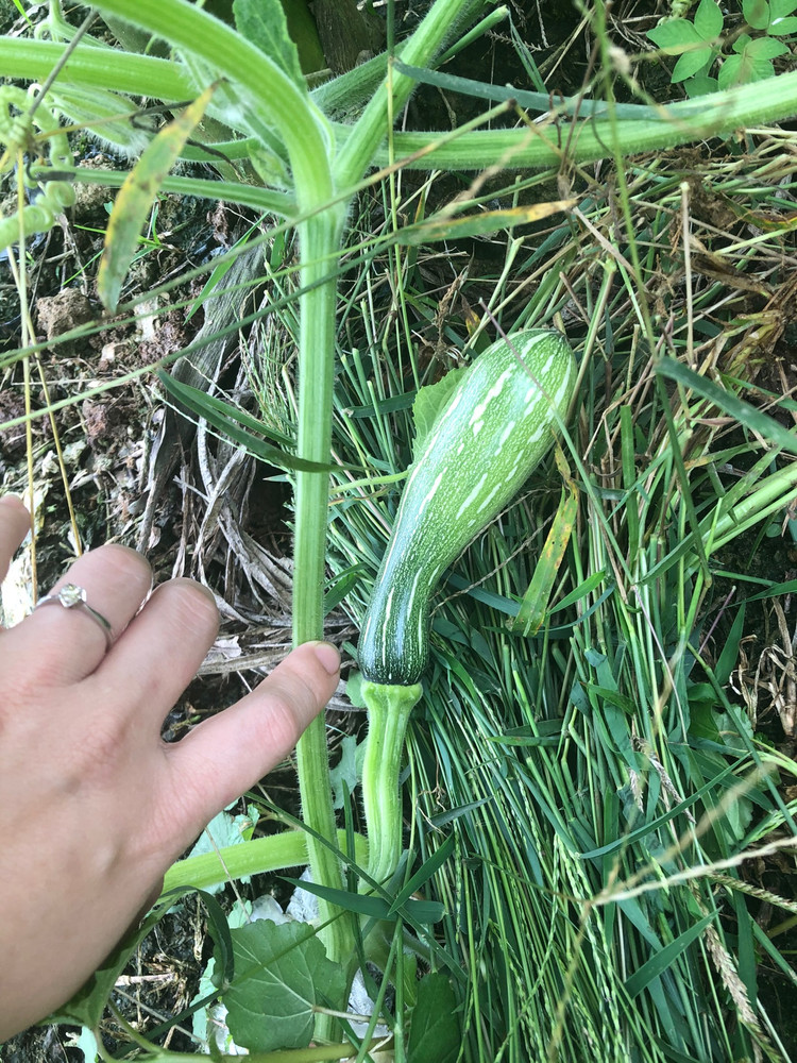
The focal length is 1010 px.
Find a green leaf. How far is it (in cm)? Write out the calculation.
Location: (232, 424)
Edge pixels: (157, 375), (327, 471)
Span in the image = sqrt((327 - 157)^2 + (471 - 375)^2) = 195 px
True span: about 6.5 cm
Distance = focal length * true span / span in the image = 1010 * 6.5 / 195 = 33.7 cm
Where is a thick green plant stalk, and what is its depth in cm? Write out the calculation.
Location: (386, 771)
Edge pixels: (379, 881), (390, 686)
Span in the image = sqrt((390 - 379)^2 + (881 - 686)^2) = 195 px
True span: about 7.6 cm
Distance = focal length * true span / span in the image = 1010 * 7.6 / 195 = 39.4 cm
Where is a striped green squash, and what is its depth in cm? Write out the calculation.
Location: (463, 488)
Edge pixels: (365, 676), (546, 332)
Span in the image = sqrt((546 - 365)^2 + (676 - 332)^2) = 389 px
True span: about 14.6 cm
Distance = focal length * true span / span in the image = 1010 * 14.6 / 389 = 37.9 cm
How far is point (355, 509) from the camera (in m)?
0.445
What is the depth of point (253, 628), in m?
0.481
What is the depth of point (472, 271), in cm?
44.2
